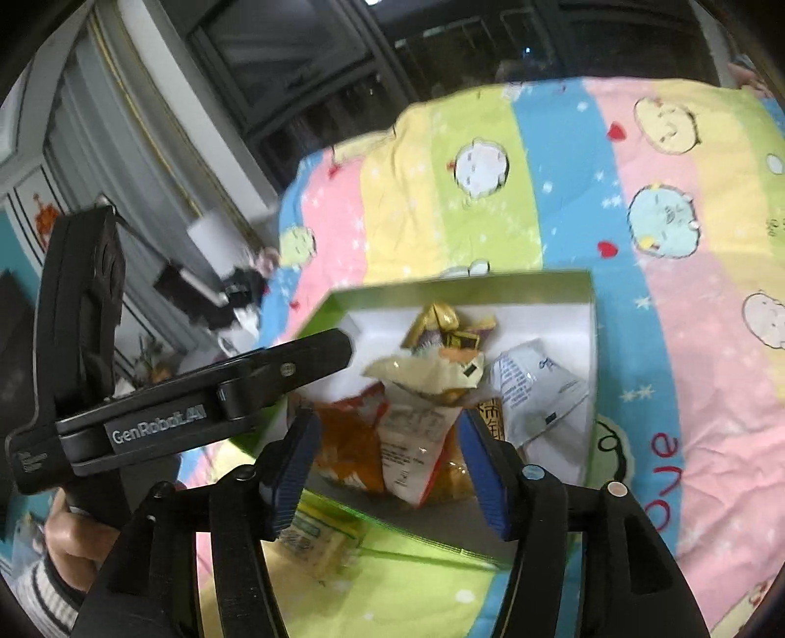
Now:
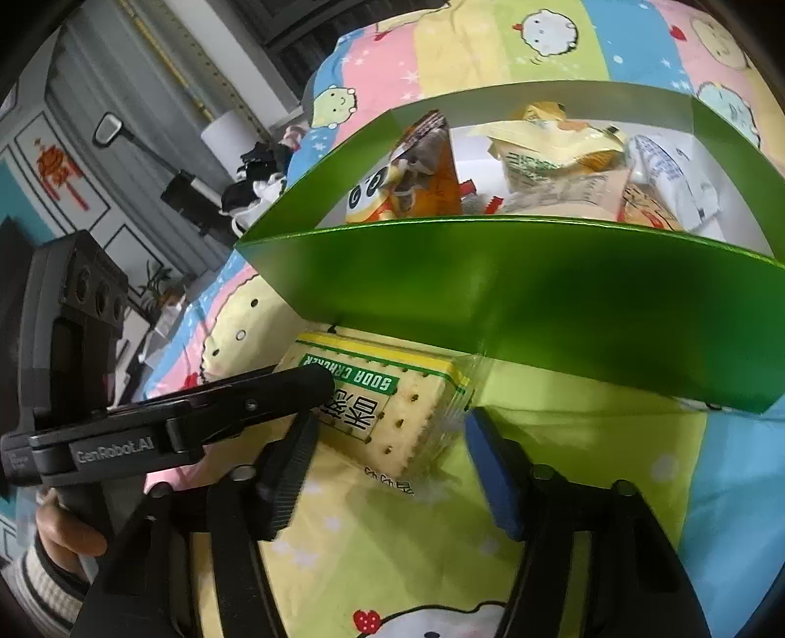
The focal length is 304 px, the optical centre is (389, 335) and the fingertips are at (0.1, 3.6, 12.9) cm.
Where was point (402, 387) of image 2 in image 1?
[322, 536]
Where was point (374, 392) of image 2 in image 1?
[309, 533]
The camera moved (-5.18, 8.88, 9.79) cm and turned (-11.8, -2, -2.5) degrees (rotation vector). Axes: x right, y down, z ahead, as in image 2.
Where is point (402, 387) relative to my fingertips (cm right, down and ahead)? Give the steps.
Match in image 1: (322, 536)
Lens distortion: too large to triangulate
Estimated depth ≈ 12.0 cm
Right of the camera = (x - centre x) · depth / focal length = (402 - 389) · 12.0 / 304 = 0.5 cm
Down from the camera = (y - centre y) · depth / focal length = (387 - 335) · 12.0 / 304 = 2.1 cm
Offset = (right, down, depth) - fingertips = (0.5, 2.1, 12.0) - (0.1, 3.6, 12.9) = (0.4, -1.5, -0.9) cm
Between the fingers? maybe
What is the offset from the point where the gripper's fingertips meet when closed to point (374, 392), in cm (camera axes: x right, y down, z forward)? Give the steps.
Match in image 1: (309, 533)
Lens distortion: too large to triangulate
Estimated depth ≈ 12.4 cm
Right of the camera = (x - centre x) · depth / focal length = (374 - 389) · 12.4 / 304 = -0.6 cm
Down from the camera = (y - centre y) · depth / focal length = (392 - 335) · 12.4 / 304 = 2.3 cm
Offset = (right, down, depth) - fingertips = (-0.6, 2.3, 12.4) - (0.1, 3.6, 12.9) = (-0.7, -1.3, -0.5) cm
Between the fingers? maybe
